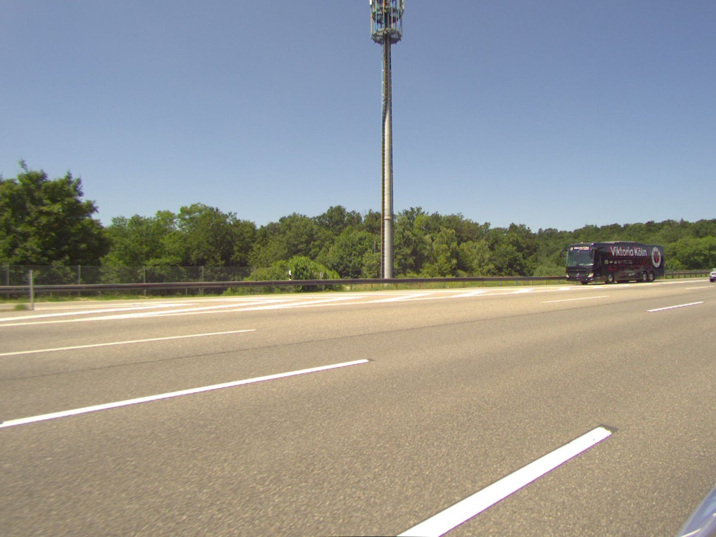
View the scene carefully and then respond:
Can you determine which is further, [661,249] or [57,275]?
[661,249]

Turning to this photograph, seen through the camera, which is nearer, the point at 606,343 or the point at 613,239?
the point at 606,343

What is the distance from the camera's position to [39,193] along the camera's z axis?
23912mm

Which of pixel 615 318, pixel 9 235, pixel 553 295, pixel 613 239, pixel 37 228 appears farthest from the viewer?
pixel 613 239

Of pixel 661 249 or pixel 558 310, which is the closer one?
pixel 558 310

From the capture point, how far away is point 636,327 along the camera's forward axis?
10.2 meters

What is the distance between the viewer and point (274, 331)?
30.8 feet

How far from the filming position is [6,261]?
2184 centimetres

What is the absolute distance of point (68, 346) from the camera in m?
7.78

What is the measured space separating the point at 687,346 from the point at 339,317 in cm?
756

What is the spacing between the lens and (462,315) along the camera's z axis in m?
12.3

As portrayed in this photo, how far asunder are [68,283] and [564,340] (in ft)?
79.5

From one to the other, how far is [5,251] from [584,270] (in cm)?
3796

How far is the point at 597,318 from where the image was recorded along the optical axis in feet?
38.4

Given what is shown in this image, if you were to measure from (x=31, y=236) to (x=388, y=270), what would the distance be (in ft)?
142

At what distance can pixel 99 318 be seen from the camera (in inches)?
445

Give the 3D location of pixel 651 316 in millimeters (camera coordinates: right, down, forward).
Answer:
(8384, 1307, 12386)

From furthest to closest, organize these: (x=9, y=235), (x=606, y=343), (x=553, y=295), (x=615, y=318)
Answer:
1. (x=9, y=235)
2. (x=553, y=295)
3. (x=615, y=318)
4. (x=606, y=343)

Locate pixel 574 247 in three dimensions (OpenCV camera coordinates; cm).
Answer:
(1822, -172, 3663)

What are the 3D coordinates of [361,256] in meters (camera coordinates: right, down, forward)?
(0.59, -1.74, 68.10)

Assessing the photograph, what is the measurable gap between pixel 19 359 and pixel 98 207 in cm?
2190

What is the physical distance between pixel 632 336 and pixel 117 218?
257 ft

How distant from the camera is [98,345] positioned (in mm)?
7744
